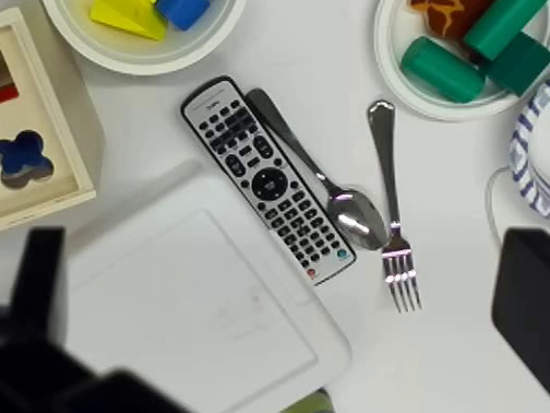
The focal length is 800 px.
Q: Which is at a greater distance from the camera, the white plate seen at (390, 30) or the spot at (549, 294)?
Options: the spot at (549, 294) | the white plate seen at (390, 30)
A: the white plate seen at (390, 30)
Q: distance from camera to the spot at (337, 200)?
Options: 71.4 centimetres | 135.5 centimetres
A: 71.4 centimetres
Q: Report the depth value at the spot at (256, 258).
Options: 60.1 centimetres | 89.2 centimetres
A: 60.1 centimetres
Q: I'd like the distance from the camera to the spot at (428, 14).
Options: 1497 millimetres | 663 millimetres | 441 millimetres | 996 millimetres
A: 663 millimetres
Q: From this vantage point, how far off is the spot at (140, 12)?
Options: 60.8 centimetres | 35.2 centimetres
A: 60.8 centimetres
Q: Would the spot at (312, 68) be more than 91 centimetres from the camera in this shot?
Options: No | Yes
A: No
